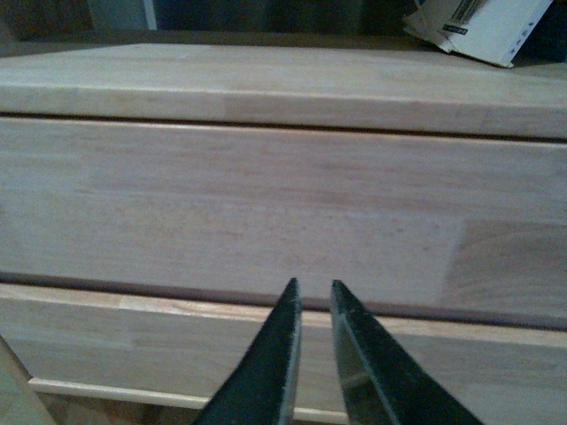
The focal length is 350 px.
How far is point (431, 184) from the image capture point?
0.209m

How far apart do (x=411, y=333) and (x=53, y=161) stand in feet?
0.939

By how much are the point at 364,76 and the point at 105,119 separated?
16.6 cm

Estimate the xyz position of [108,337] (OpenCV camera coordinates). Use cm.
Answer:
(-16.0, 11.0, 32.2)

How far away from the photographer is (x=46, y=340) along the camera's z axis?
0.335 meters

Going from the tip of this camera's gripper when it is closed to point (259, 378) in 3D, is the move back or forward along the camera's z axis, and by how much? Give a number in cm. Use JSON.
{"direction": "back", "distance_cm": 3.9}

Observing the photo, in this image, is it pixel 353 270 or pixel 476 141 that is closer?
pixel 476 141

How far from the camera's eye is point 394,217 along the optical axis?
0.735ft

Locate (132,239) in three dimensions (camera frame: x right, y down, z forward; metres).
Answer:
(-0.109, 0.016, 0.256)

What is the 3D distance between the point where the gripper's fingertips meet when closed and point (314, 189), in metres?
0.124

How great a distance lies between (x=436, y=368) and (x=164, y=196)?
0.263m

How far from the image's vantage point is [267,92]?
0.193m

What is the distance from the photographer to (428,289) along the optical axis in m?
0.255

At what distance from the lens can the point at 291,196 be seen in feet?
0.731

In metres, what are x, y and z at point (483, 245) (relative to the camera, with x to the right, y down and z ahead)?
(0.131, 0.018, 0.229)

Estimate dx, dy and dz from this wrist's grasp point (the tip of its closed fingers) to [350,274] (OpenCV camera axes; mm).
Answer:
(39, 19, 152)

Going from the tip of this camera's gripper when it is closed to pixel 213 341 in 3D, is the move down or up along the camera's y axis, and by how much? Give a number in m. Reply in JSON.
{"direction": "down", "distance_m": 0.087}

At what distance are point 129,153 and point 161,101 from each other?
41 mm

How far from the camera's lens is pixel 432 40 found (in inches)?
12.78

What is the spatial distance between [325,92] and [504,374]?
27.9 cm

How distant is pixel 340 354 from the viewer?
0.087 m

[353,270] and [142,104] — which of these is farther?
[353,270]

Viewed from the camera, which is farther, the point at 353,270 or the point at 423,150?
the point at 353,270

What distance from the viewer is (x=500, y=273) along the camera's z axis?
24.0 cm

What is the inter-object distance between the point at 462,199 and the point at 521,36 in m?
0.134
